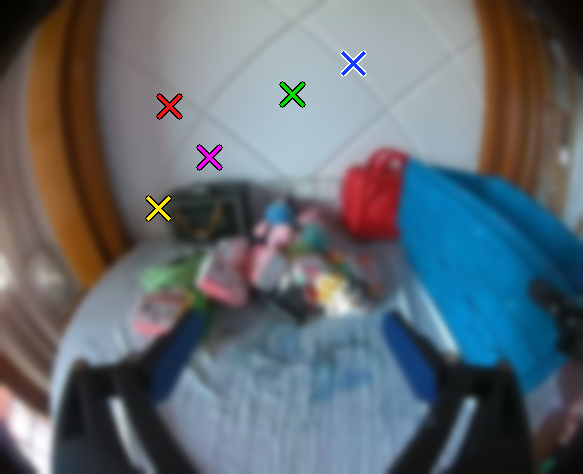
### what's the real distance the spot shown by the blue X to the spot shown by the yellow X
69.4 centimeters

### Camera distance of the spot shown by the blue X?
39.9 centimeters

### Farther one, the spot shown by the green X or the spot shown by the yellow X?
The spot shown by the yellow X

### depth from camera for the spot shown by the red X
47.1 centimeters

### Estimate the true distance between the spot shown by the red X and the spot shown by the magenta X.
20.5 centimeters

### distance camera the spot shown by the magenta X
58.1 centimeters

